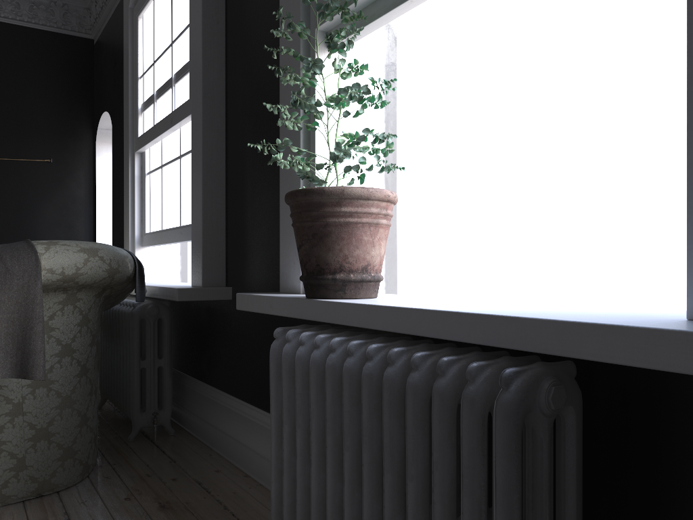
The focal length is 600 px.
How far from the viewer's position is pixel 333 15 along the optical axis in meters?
2.12

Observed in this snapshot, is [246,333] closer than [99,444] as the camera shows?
Yes

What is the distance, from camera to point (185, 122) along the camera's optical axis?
3.65m

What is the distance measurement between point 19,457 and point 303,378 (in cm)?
159

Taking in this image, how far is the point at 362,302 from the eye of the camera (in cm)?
167

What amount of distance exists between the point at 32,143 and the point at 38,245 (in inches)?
174

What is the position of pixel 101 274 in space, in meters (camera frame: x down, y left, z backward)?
(0.01, 1.09, -2.67)

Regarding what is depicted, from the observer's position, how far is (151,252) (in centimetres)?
477

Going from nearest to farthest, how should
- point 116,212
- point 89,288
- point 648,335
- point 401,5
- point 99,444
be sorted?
point 648,335
point 401,5
point 89,288
point 99,444
point 116,212

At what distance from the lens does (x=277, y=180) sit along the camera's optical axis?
2.76 m

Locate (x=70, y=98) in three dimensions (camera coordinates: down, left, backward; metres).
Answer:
(-1.86, 2.96, -6.43)

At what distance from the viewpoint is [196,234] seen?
3.28 meters

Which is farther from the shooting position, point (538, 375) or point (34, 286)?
point (34, 286)

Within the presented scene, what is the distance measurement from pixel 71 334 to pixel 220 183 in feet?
3.59

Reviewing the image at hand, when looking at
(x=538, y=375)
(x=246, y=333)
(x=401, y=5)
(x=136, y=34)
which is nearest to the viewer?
(x=538, y=375)

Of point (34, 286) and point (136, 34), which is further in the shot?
point (136, 34)

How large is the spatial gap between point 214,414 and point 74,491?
848 mm

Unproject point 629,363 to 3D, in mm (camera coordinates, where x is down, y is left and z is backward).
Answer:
(150, -465, -985)

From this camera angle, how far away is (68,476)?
2747 millimetres

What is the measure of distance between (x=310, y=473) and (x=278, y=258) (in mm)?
1197

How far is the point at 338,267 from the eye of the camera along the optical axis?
1.85m

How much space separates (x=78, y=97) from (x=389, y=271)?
5341 mm

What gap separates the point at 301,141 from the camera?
2.27 meters
